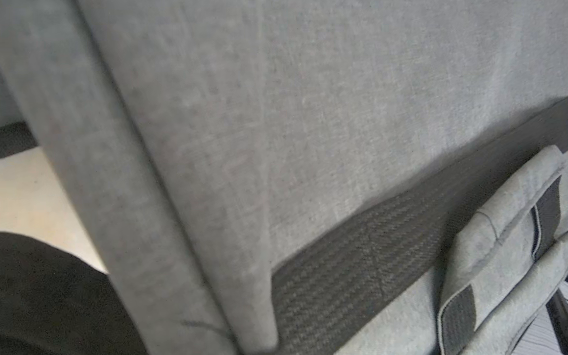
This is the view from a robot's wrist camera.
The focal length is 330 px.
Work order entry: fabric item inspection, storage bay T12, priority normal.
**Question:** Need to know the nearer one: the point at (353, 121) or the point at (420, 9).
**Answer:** The point at (353, 121)

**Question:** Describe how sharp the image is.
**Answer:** Soft and slightly blurry

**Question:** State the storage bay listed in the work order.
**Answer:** T12

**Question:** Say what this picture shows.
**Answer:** A close-up of a grey fabric item, with a dark woven strap across it and a padded grey handle with dark bands at the lower right.

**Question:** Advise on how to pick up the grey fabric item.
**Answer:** Grip it by the padded handle at the lower right and lift gently.

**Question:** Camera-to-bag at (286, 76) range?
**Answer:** 8.2 centimeters

